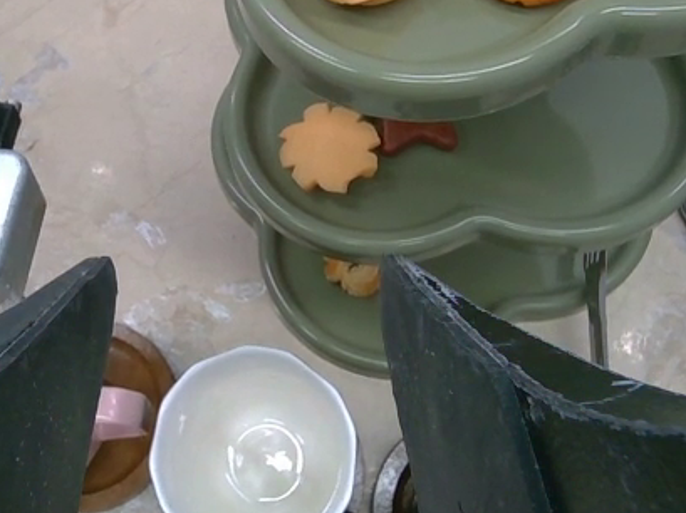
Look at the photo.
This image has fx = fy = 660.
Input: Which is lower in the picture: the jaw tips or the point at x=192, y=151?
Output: the jaw tips
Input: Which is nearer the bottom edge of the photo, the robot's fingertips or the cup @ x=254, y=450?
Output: the cup @ x=254, y=450
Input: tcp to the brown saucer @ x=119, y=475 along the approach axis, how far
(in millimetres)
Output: ~31 mm
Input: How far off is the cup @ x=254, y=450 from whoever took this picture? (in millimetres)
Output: ~283 mm
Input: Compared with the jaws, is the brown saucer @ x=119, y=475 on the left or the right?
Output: left
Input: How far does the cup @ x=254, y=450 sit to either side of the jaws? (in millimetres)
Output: right 3 mm
